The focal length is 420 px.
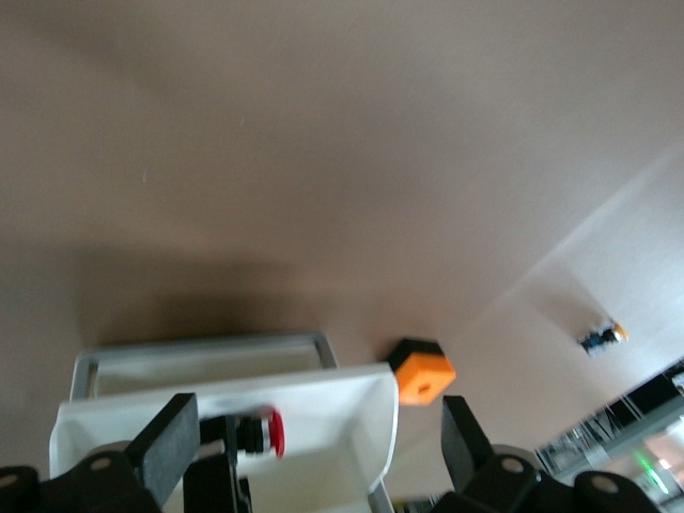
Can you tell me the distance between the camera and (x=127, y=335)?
0.459 meters

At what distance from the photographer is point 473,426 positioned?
125mm

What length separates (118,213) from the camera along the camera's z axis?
36.0 centimetres

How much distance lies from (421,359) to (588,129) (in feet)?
1.176

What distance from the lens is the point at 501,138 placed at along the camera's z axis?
0.424 m

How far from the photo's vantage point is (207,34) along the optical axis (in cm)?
29.1

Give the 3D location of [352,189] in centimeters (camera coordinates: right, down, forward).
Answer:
(0.7, -7.1, 41.5)

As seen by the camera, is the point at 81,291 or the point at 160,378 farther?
the point at 160,378

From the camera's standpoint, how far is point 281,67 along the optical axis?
12.56 inches

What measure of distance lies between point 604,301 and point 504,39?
1.831ft

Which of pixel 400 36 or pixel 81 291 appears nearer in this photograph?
pixel 400 36

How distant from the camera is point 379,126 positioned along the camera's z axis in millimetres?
377

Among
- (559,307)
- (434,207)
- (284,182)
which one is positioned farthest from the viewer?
(559,307)

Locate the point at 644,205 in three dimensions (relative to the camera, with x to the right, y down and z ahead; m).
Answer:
(0.417, -0.077, 0.571)

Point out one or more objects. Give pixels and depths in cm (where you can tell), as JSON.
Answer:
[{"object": "yellow button", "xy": [601, 339], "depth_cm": 78.9}, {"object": "red button", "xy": [276, 432], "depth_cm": 34.8}, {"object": "brown bench", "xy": [321, 140], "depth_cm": 36.9}, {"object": "white drawer", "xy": [353, 401]}, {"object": "orange box", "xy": [420, 371], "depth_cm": 58.3}]

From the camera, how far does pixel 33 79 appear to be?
0.915 ft

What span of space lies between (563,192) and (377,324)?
292mm

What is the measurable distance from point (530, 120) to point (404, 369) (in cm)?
37.0
